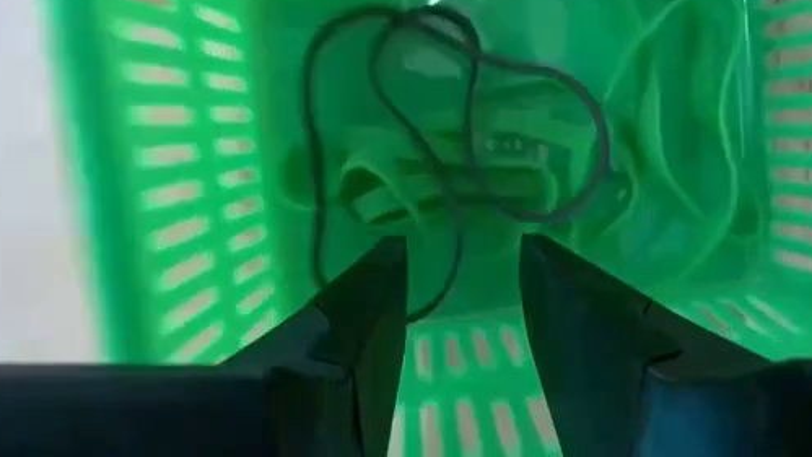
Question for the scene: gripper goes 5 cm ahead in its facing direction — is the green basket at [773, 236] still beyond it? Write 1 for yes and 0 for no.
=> 0
